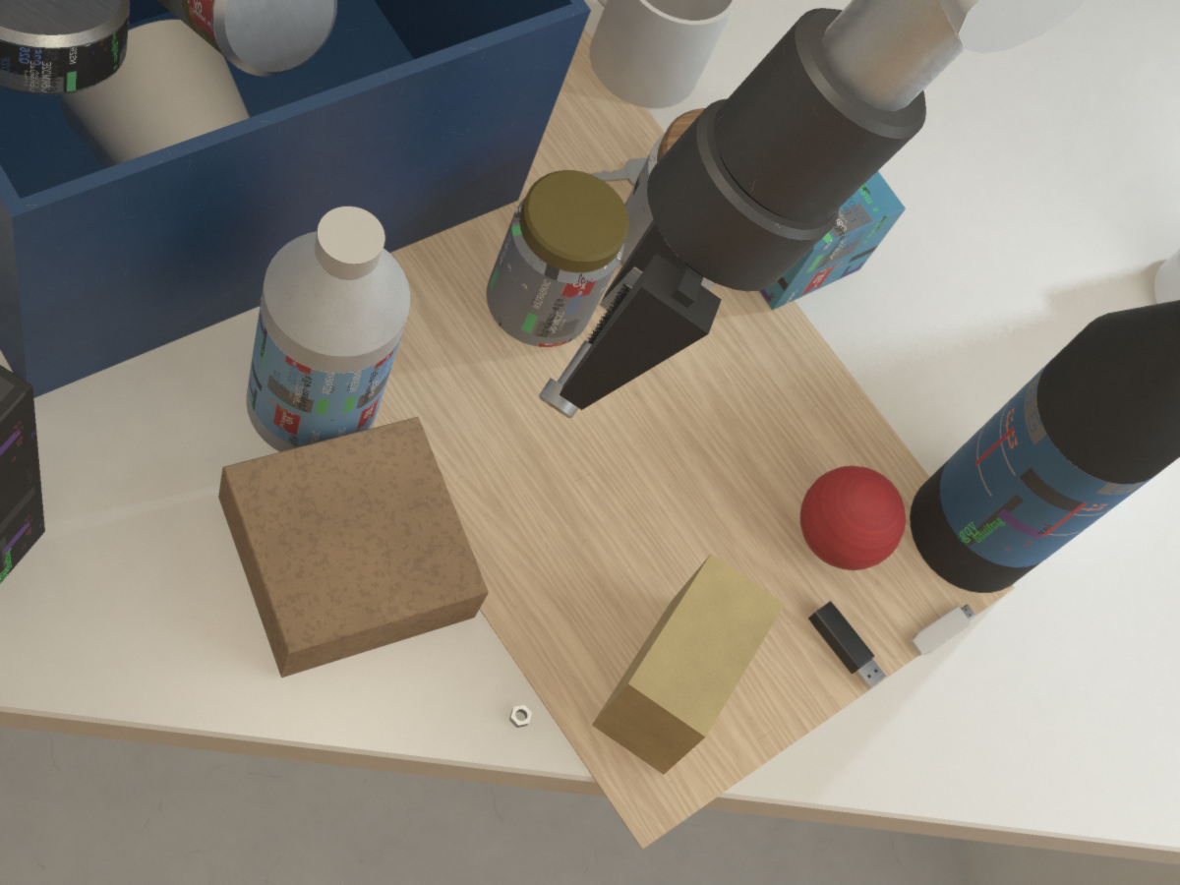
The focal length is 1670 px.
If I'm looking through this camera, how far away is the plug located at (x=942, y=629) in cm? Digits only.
91.7

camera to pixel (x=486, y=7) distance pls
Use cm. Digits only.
90.2

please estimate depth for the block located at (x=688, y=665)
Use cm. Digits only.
80.1

